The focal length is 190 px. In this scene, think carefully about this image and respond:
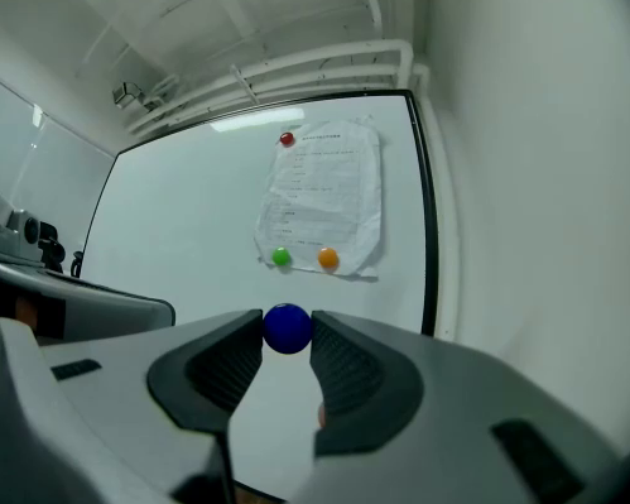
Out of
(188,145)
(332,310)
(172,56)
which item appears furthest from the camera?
(172,56)

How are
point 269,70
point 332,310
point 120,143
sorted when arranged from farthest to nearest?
point 120,143 > point 269,70 > point 332,310

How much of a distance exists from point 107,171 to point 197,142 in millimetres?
2676

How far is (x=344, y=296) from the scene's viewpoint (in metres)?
0.291

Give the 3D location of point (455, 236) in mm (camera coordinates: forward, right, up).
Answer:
(964, 776, 60)

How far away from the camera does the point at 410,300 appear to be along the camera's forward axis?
0.896ft

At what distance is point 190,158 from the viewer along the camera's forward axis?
405 millimetres

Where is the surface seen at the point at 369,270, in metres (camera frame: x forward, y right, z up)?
(0.288, 0.081, -0.029)

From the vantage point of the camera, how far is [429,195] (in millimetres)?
286

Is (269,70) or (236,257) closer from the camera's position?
(236,257)

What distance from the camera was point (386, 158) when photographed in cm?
30.8

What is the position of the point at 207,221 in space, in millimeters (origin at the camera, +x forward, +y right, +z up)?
(356, -224, 59)

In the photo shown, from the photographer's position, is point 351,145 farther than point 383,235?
Yes

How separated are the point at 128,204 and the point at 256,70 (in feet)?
4.694

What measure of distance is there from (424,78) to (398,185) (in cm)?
146.0

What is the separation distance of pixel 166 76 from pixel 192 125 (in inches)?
111.73

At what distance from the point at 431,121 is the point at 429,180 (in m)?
1.249

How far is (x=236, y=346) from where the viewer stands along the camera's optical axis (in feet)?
0.270

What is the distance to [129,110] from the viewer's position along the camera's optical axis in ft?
4.567

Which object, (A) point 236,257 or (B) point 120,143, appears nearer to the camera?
(A) point 236,257

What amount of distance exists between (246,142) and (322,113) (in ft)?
0.608

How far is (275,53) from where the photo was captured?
4.357 feet

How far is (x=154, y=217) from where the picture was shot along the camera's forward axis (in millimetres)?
395
